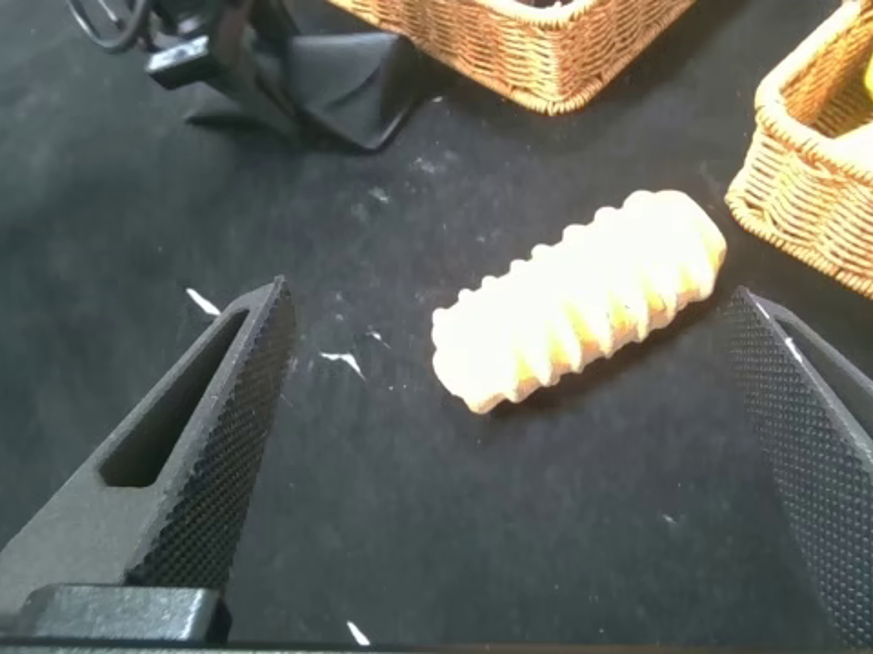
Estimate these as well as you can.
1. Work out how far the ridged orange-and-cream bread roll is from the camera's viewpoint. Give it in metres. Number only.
0.263
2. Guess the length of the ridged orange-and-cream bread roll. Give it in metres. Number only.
0.145
